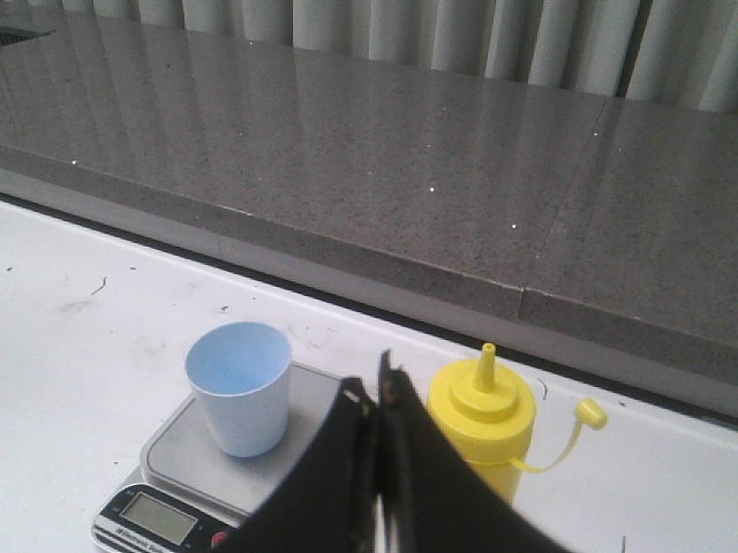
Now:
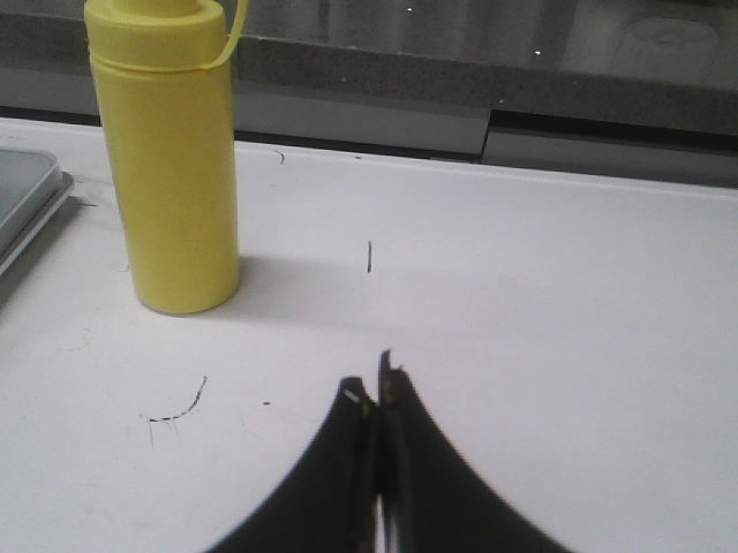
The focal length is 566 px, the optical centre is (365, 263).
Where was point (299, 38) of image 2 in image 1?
[583, 298]
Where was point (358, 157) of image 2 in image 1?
[622, 403]
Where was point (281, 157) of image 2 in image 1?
[544, 389]
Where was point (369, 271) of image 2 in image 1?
out of view
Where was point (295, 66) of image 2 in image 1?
[575, 320]
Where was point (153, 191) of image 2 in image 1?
hidden
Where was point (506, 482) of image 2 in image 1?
out of view
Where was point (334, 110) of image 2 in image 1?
[605, 357]
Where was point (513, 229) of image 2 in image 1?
out of view
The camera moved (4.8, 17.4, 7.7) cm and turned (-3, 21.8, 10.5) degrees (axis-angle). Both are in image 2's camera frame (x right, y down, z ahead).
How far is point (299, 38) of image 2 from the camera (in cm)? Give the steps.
Match in image 1: (583, 298)
Lens distortion: small
With the camera's turn undone = (583, 298) rotated by (3, -21.8, -10.5) degrees = (359, 248)
Disparity in y = 248 - 38 = 210 px
Pixels from centre = 248 - 263 = -15 px
Depth = (focal length * move down - pixels from centre * move ahead) / disparity = (566 * 17.4 - (-15) * 7.7) / 210 = (9848.4 - (-115.5)) / 210 = 9963.9 / 210 = 47.4 cm
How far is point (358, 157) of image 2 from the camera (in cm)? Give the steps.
Match in image 1: (622, 403)
Lens distortion: small
With the camera's turn undone = (622, 403) rotated by (3, -21.8, -10.5) degrees = (407, 335)
Disparity in y = 335 - 157 = 178 px
Pixels from centre = 335 - 263 = 72 px
Depth = (focal length * move down - pixels from centre * move ahead) / disparity = (566 * 17.4 - 72 * 7.7) / 178 = (9848.4 - 554.4) / 178 = 9294 / 178 = 52.2 cm
